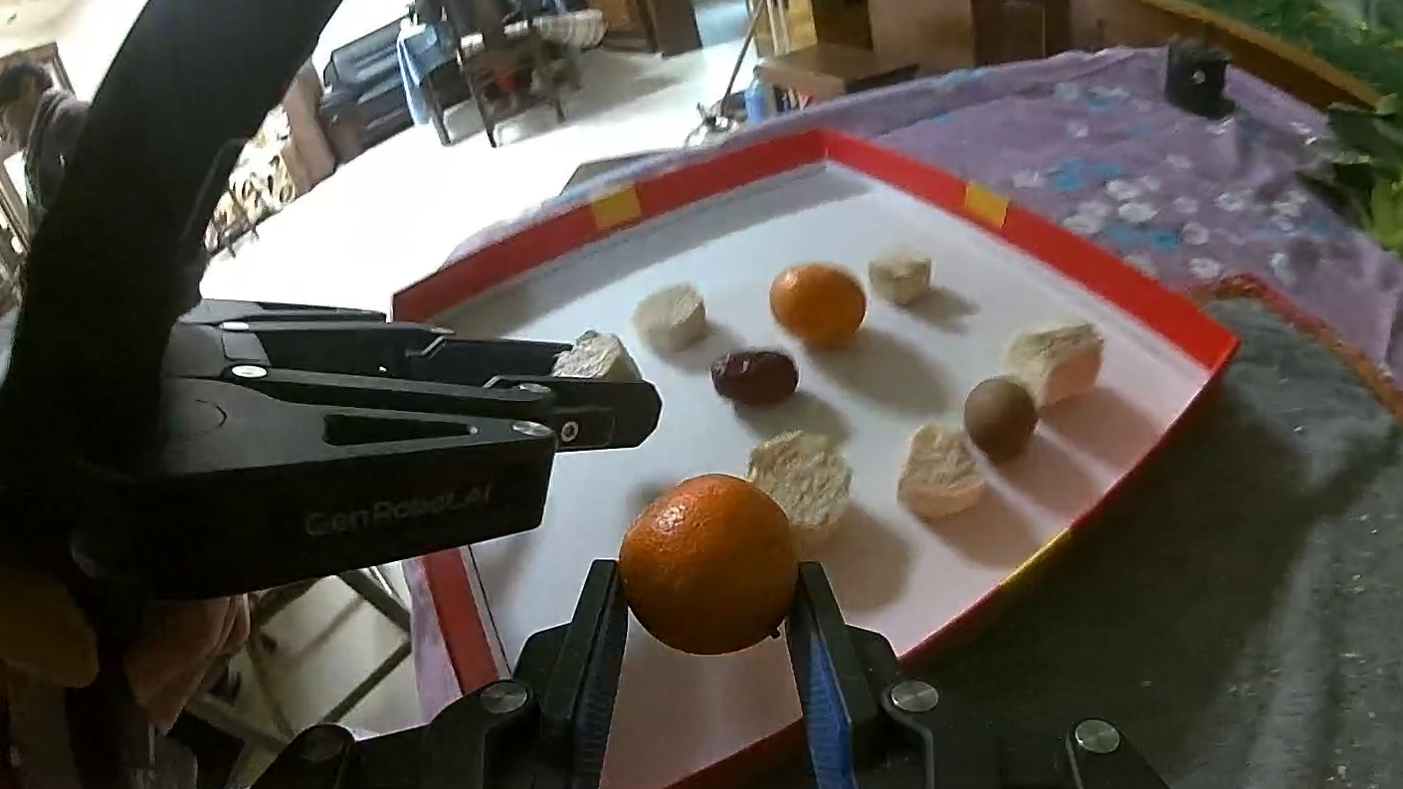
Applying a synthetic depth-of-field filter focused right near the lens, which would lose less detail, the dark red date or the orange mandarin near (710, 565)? the orange mandarin
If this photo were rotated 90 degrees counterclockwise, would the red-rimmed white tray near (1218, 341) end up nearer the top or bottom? top
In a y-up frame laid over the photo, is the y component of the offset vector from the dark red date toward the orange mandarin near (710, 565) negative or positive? negative
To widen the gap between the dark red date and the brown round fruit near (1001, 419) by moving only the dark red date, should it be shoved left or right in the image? left
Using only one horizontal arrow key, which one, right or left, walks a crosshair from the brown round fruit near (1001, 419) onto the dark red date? left
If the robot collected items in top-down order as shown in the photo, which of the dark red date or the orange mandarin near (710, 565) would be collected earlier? the dark red date
